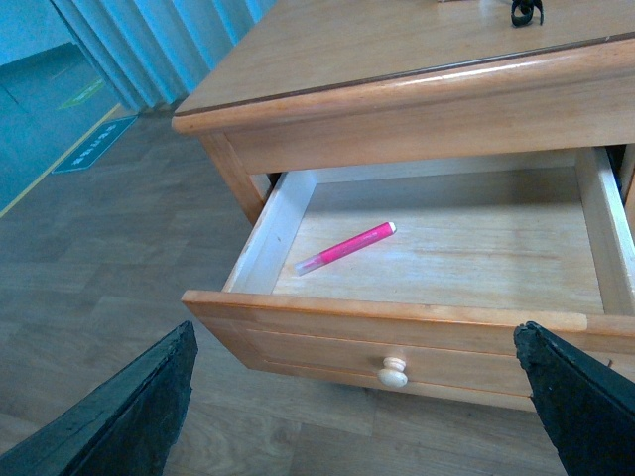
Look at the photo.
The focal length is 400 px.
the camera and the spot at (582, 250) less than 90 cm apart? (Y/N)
Y
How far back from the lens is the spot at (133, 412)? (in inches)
2.8 in
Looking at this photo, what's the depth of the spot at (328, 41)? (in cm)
43.9 cm
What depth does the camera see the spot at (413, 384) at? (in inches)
14.2 in
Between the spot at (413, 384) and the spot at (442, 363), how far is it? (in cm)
5.8 cm
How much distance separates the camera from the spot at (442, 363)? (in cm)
31.4 cm
